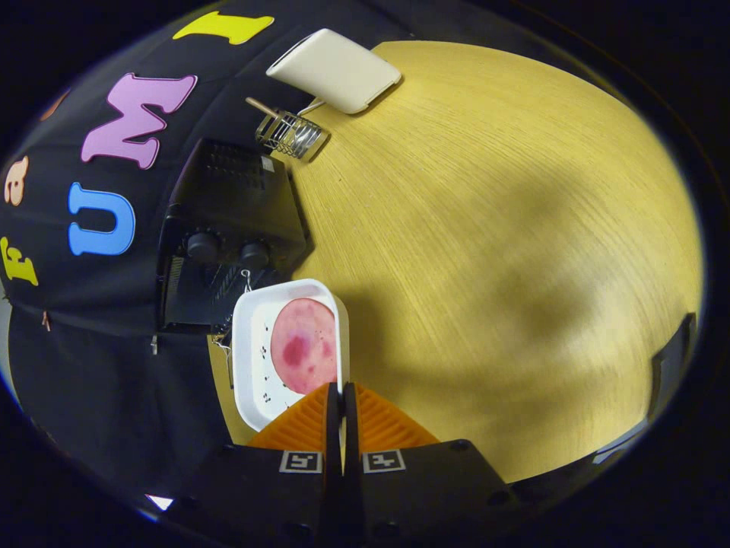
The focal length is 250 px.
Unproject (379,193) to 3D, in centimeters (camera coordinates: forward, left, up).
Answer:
(25.4, -1.7, 9.8)

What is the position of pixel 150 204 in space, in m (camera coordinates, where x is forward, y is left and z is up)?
(0.541, 0.669, 0.268)

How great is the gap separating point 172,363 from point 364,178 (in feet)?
3.26

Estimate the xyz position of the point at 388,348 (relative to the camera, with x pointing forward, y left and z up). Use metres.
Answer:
(0.234, -0.024, -0.083)

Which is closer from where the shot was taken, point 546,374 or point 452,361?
point 546,374

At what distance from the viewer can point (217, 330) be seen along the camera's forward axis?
43.6 centimetres

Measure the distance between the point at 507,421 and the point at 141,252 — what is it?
107.8 cm

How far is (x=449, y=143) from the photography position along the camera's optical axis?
201mm

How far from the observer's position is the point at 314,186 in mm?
339

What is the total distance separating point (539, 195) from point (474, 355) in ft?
0.50

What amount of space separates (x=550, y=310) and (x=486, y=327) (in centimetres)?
5.5

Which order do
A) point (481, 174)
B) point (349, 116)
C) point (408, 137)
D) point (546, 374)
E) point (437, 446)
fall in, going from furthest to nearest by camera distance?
point (349, 116)
point (408, 137)
point (481, 174)
point (546, 374)
point (437, 446)

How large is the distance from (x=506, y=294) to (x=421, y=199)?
0.404 ft

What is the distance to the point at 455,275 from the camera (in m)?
0.20

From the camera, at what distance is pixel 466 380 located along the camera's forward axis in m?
0.18

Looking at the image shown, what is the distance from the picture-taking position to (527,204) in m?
0.15

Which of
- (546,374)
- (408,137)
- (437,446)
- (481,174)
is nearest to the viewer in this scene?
(437,446)

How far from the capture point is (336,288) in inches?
11.37

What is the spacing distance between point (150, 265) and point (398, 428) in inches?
40.54

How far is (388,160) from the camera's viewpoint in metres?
0.25

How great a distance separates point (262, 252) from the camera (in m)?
0.26

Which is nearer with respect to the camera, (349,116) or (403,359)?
(403,359)

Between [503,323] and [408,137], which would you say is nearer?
[503,323]
